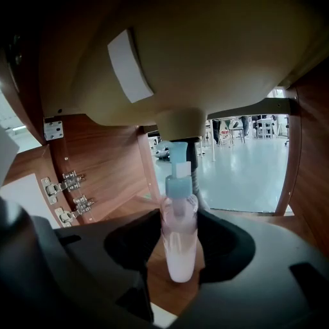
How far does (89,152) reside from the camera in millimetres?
275

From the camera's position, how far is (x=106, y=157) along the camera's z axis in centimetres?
32.4

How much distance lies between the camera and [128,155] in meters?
0.40

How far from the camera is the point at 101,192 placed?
307 mm

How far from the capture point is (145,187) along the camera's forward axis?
0.50 metres

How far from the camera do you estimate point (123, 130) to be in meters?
0.38

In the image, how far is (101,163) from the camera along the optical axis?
0.31m

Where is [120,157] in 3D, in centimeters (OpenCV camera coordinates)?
(-17.3, -2.6, 37.3)

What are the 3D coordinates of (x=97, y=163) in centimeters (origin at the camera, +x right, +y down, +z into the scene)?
(-22.4, -0.1, 29.8)

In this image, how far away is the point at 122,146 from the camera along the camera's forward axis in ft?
1.25

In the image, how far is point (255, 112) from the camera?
18.7cm
